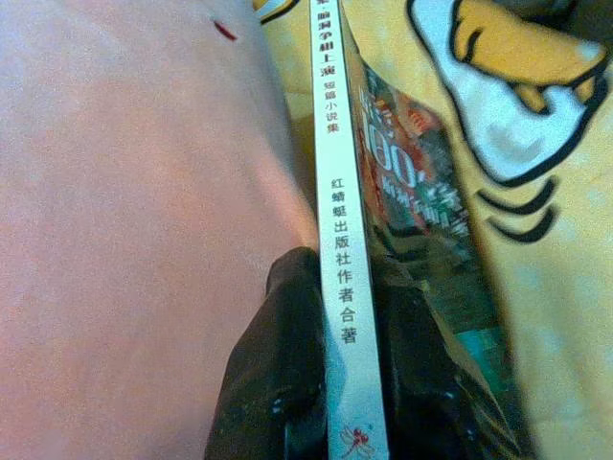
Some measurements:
distance camera to the spot at pixel (585, 293) (meters): 0.181
distance camera to the spot at pixel (556, 330) (meters): 0.175
distance camera to the spot at pixel (528, 425) (meters): 0.162
distance camera to the spot at pixel (505, 134) (meters): 0.226
distance camera to the spot at pixel (223, 396) (meters): 0.062
distance camera to the spot at pixel (361, 218) (meters): 0.081
